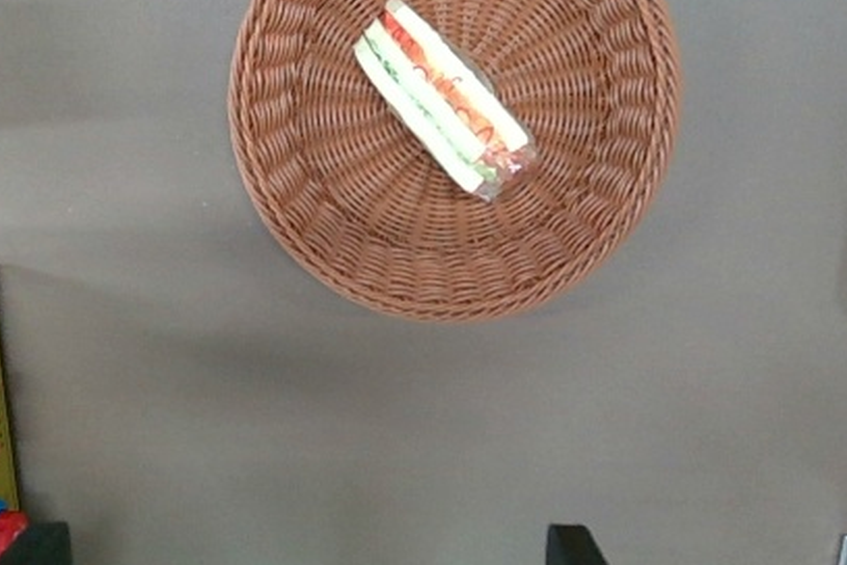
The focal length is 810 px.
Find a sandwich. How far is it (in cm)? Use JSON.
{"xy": [441, 98], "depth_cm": 48.5}
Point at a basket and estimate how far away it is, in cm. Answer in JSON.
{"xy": [308, 165], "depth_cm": 58.2}
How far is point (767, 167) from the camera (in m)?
0.582
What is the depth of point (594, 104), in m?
0.560
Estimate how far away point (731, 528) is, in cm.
67.0
